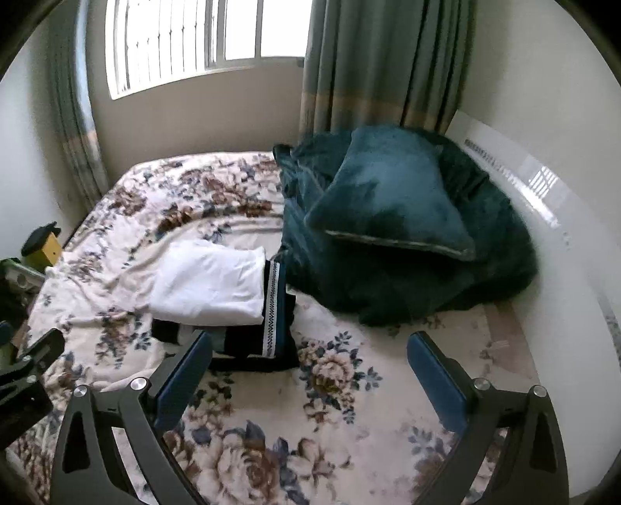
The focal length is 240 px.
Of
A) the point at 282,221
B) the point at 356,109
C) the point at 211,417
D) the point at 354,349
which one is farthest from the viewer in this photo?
the point at 356,109

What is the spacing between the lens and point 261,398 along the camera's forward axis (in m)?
0.411

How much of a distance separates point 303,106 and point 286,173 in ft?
1.619

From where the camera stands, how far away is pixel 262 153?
3.740 feet

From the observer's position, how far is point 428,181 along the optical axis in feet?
1.841

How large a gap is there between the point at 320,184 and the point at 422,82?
3.104 ft

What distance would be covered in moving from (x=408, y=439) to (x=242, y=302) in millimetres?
444

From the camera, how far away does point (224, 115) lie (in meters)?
1.209

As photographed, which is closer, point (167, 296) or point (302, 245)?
point (167, 296)

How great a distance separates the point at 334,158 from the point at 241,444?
856 mm

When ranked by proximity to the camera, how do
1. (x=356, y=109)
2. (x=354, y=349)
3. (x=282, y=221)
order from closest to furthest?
(x=354, y=349)
(x=282, y=221)
(x=356, y=109)

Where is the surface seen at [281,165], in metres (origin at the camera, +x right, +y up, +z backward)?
(-0.123, 0.379, -0.987)

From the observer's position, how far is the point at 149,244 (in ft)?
2.172

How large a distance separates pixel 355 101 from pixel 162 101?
3.900ft

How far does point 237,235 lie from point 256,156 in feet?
1.894

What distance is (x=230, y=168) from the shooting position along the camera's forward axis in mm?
1016

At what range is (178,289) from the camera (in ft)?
1.266

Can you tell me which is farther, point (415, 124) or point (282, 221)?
point (415, 124)

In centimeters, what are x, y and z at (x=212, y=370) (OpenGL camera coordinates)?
(-21.1, -25.1, -44.0)

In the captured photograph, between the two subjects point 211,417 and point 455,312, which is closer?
point 211,417

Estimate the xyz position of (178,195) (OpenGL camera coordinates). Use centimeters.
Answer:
(-54.2, 24.0, -86.1)

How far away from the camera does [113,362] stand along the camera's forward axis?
1.264ft

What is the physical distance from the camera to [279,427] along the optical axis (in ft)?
1.216
